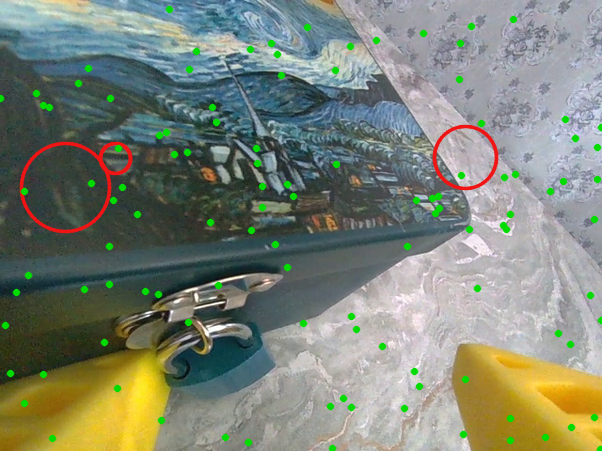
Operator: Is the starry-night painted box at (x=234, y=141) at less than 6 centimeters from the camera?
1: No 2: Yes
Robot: 1
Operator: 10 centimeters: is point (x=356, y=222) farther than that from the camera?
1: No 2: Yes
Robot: 1
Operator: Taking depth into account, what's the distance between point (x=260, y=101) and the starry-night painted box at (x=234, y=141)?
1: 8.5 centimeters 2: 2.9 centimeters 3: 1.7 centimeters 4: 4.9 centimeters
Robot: 3
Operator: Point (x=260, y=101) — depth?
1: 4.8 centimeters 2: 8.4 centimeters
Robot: 2
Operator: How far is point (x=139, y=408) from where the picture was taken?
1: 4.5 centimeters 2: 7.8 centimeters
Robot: 2
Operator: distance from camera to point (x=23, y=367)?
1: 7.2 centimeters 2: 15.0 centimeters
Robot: 1
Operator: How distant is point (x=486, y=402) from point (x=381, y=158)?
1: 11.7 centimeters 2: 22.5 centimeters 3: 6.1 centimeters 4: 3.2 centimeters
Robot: 3
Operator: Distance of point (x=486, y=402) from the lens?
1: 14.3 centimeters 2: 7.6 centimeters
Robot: 2
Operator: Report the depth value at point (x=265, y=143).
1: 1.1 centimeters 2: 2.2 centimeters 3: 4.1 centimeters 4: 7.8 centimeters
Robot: 4
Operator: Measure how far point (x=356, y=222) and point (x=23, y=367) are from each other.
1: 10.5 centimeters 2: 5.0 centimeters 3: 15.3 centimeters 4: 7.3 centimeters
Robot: 4
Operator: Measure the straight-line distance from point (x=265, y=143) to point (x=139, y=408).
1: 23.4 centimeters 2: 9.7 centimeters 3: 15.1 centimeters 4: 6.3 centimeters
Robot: 4
